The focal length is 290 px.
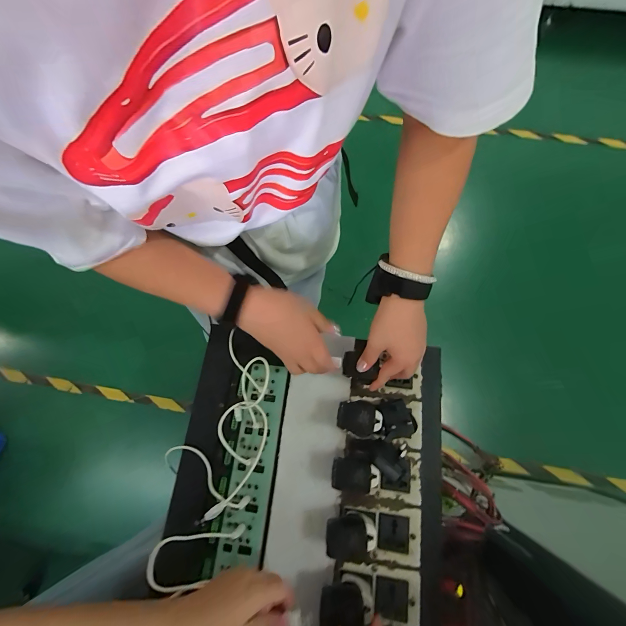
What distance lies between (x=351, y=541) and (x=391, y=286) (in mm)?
302

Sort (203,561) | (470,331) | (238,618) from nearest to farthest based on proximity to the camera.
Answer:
(238,618)
(203,561)
(470,331)

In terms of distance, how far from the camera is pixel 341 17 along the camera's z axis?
0.517 ft

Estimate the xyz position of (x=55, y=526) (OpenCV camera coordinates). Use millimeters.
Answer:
(-1077, 891, 1199)

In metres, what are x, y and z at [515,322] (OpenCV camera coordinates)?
(0.744, 0.034, 1.052)

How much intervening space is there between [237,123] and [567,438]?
1313mm

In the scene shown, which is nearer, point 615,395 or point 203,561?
point 203,561

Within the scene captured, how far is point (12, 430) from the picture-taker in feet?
4.154

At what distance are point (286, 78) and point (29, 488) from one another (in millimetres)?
1777

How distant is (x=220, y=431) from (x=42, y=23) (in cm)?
37.6

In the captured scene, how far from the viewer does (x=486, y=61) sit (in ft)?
0.659

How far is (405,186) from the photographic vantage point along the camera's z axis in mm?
313

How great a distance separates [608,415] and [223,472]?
3.627 ft

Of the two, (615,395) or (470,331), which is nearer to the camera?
(615,395)

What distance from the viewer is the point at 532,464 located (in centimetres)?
109.1

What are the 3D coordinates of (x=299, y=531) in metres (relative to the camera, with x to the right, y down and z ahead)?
(-0.017, 0.292, 0.384)

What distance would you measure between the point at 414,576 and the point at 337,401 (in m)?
0.232

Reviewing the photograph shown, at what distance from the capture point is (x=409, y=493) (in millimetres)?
394

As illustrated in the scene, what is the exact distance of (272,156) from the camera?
8.62 inches

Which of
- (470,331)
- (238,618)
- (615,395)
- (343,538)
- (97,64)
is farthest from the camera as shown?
(470,331)

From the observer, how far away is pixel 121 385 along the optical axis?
122.4 cm

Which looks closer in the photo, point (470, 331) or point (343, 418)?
point (343, 418)

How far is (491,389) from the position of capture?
118.3 cm
